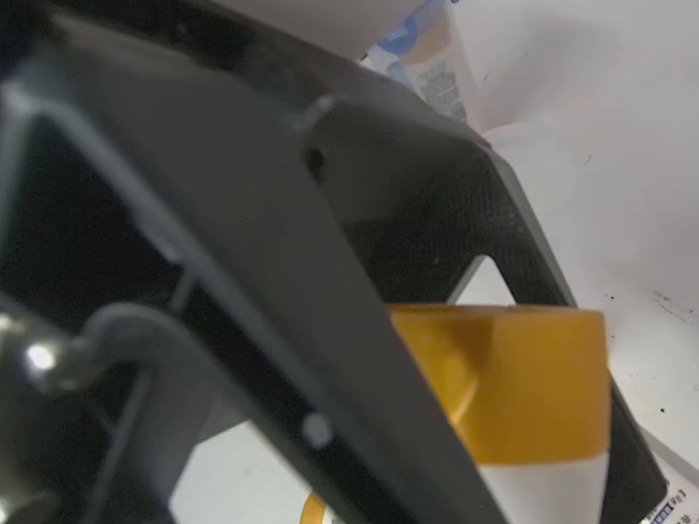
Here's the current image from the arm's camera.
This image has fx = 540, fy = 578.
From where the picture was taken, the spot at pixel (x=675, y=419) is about 27.4 cm away.
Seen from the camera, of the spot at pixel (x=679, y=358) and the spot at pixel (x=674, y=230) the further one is the spot at pixel (x=674, y=230).
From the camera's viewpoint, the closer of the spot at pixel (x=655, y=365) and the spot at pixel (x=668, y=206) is the spot at pixel (x=655, y=365).
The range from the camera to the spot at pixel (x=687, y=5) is 48.6 cm.
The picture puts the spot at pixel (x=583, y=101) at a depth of 46.9 cm.
